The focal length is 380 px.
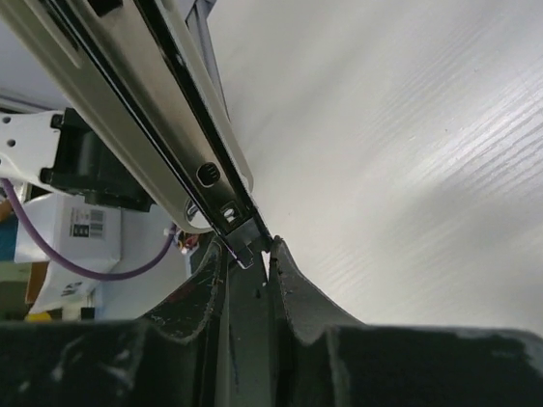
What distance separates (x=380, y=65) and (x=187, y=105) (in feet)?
0.621

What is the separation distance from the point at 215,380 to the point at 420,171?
181 mm

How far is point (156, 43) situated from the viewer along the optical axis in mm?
85

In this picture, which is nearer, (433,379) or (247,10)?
(433,379)

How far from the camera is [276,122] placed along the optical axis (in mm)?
337

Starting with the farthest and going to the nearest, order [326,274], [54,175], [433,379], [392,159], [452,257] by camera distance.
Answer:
[54,175]
[326,274]
[392,159]
[452,257]
[433,379]

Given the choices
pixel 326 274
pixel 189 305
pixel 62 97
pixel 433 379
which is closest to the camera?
pixel 433 379

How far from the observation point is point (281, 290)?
0.310 ft

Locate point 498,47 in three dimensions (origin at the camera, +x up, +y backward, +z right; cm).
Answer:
(7.8, -18.9, 11.4)

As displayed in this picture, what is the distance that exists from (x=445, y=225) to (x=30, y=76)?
2.108ft

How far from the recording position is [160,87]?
0.093 m

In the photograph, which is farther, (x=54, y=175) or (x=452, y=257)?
(x=54, y=175)

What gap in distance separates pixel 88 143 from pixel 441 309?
0.280m

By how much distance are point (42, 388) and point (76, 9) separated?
7.3 cm

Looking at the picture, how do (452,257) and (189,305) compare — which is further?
(452,257)

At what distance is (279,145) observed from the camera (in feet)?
1.075

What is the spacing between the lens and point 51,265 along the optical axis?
0.558 meters

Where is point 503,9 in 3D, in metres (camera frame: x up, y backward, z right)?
(0.098, -0.189, 0.117)

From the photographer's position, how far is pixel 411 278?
209 millimetres

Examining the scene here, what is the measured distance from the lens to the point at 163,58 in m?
0.088

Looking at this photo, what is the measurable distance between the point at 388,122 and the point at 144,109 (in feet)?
0.588

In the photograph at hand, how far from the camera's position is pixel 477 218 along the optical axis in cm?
18.5

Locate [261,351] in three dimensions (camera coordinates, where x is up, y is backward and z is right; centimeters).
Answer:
(-11.7, -29.9, -0.8)
